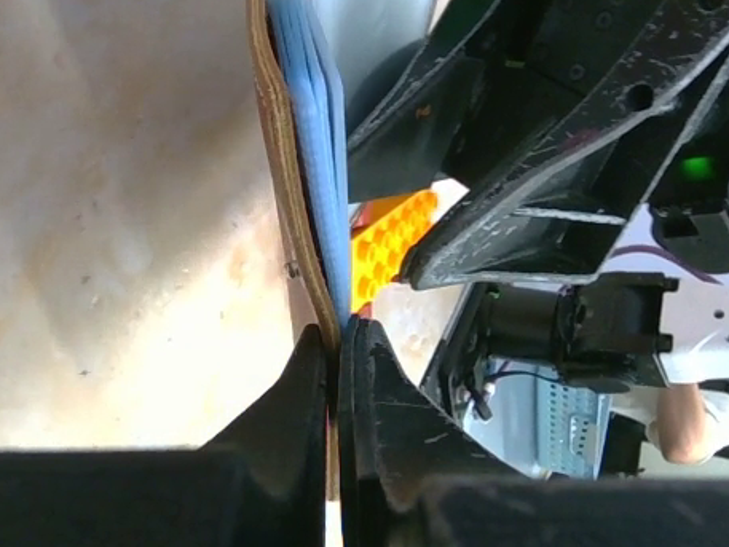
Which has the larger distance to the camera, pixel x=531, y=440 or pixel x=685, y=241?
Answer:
Pixel x=531, y=440.
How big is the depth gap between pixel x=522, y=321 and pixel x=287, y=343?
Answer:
Approximately 263 mm.
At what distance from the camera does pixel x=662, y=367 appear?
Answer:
Approximately 495 mm.
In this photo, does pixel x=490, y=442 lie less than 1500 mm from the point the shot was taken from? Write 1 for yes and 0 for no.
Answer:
1
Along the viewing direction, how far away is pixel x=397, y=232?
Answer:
Approximately 302 mm.
